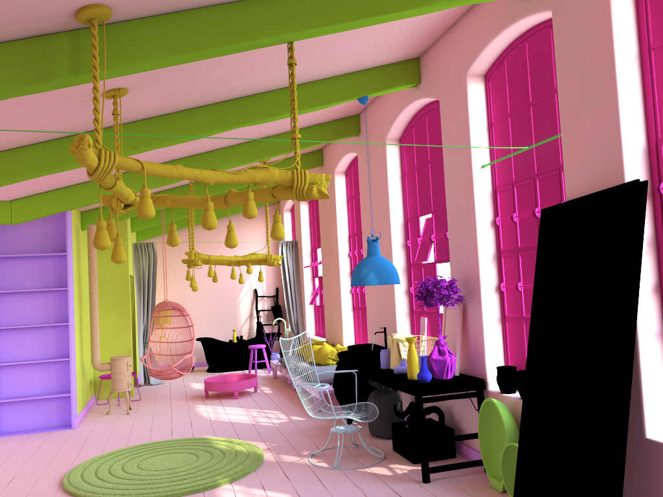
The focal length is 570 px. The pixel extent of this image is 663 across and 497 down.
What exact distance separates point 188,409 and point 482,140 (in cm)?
581

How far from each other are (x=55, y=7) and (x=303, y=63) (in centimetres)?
251

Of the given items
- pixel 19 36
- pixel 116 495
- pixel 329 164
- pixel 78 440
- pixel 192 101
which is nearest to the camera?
pixel 19 36

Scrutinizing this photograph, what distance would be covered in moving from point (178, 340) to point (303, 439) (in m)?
7.50

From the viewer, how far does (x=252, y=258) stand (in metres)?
9.16

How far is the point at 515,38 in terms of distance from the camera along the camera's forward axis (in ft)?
15.9

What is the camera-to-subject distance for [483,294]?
17.0 feet

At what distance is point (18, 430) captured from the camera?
7.63 metres

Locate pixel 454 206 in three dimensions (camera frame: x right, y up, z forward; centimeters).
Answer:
(119, 47, 558)

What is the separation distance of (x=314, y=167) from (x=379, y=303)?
3.43 m

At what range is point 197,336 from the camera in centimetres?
1340

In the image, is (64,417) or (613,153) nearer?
(613,153)

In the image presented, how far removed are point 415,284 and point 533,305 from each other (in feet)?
9.47

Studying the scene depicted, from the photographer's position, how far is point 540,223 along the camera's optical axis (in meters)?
4.26

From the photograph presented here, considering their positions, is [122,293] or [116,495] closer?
[116,495]

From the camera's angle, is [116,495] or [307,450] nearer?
[116,495]

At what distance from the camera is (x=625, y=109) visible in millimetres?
3546

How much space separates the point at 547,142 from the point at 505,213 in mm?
795

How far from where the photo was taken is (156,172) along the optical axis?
3.31m

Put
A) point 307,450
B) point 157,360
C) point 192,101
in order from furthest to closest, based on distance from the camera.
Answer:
point 157,360 > point 307,450 > point 192,101

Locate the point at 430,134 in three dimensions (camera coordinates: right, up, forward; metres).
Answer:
(1.12, 1.36, 6.52)

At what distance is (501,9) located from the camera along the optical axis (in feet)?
15.4

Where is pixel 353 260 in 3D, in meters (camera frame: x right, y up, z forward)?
(0.35, -0.09, 9.37)
